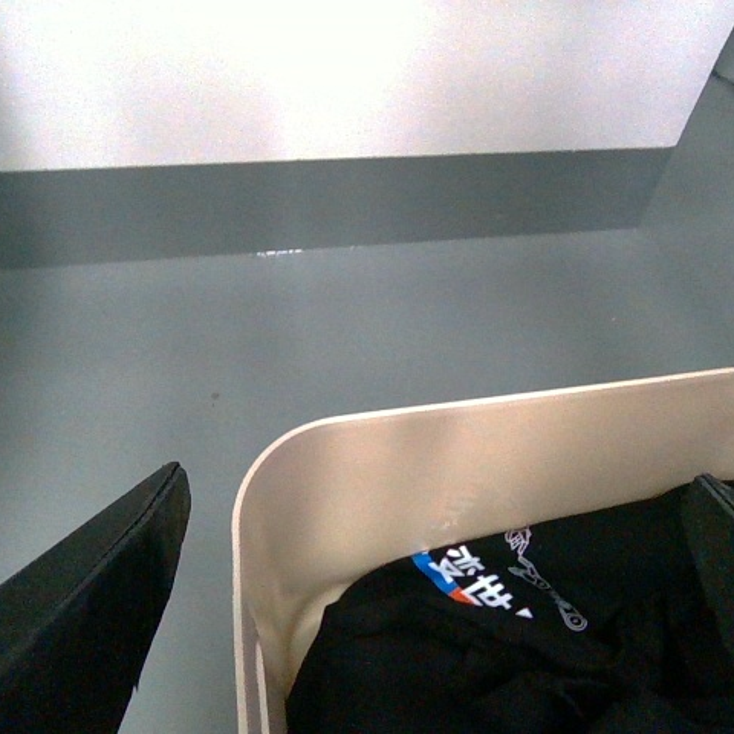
Q: The hamper at 499,450 would vanish from the frame earliest under a pan in which direction, right or left?
A: left
Q: From the camera's view, which side of the gripper is the hamper at 499,450 not on, right or left?
A: left
